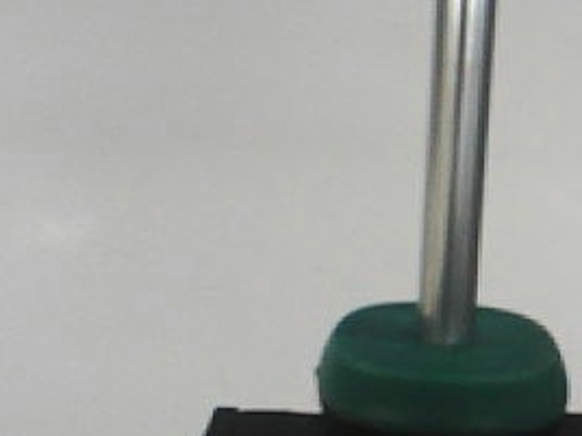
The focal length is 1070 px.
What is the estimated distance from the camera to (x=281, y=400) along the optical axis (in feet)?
1.54

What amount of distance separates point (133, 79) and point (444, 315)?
0.49m

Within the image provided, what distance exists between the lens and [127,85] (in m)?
0.58

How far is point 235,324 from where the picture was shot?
493 mm

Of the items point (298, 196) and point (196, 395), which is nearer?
point (196, 395)

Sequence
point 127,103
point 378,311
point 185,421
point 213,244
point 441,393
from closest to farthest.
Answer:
point 441,393
point 378,311
point 185,421
point 213,244
point 127,103

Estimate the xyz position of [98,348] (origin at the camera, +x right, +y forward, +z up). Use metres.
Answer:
(-0.083, 0.491, -0.057)

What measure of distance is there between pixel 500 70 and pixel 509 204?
86mm

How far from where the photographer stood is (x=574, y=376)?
0.46 metres

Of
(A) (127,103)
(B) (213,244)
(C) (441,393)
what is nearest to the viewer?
(C) (441,393)

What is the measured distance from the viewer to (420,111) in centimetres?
55.2

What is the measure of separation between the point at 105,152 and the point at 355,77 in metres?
0.13

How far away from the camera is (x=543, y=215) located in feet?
1.68

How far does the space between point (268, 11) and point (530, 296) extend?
0.733 feet

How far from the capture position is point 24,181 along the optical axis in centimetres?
54.6

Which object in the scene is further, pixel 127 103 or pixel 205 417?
pixel 127 103

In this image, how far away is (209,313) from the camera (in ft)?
1.63

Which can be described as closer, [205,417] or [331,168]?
[205,417]

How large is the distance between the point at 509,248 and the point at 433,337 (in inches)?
16.01

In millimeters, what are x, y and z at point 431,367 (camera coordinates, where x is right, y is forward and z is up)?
(13, 99, -14)

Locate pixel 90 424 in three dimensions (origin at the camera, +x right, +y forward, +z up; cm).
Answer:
(-8.3, 47.2, -8.7)

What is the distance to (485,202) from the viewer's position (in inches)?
20.31

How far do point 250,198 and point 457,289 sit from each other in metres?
0.43
